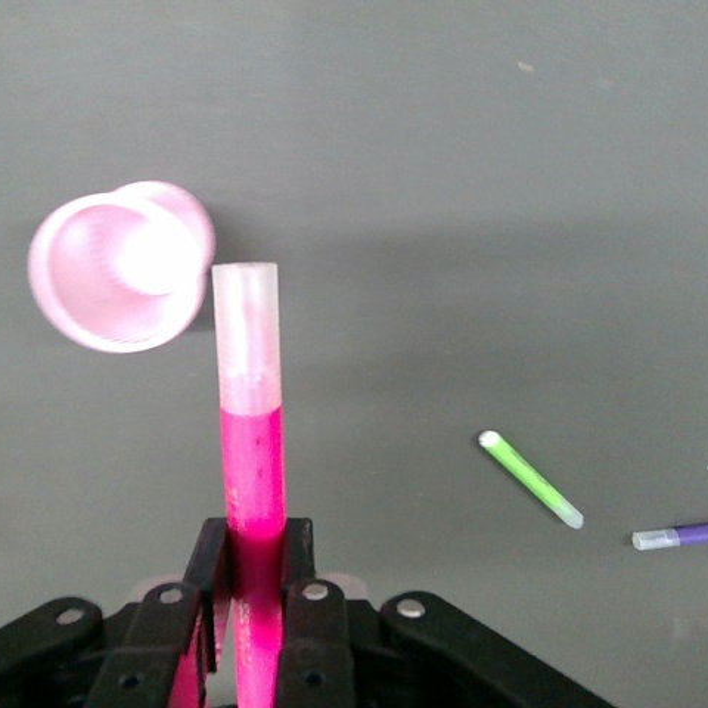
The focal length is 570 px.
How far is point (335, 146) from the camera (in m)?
0.382
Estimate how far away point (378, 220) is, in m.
0.403
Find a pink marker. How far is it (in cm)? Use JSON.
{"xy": [247, 286], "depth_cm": 13.6}
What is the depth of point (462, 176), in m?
0.393
